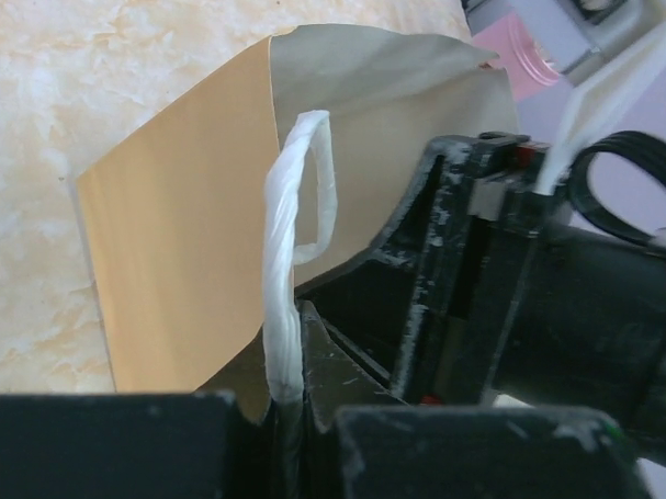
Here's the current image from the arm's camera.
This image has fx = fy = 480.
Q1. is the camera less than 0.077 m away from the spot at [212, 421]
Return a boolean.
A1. True

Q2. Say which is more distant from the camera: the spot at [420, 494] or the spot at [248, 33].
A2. The spot at [248, 33].

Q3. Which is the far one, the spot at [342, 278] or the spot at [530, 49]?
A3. The spot at [530, 49].

